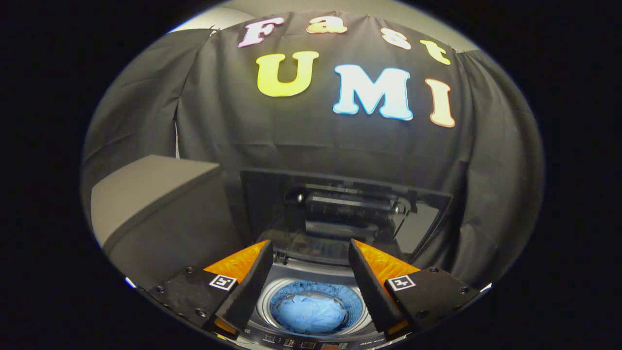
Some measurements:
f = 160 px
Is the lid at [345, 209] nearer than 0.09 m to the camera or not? No
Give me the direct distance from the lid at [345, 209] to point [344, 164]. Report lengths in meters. ~0.505 m
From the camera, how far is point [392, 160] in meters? The depth is 0.652 m.
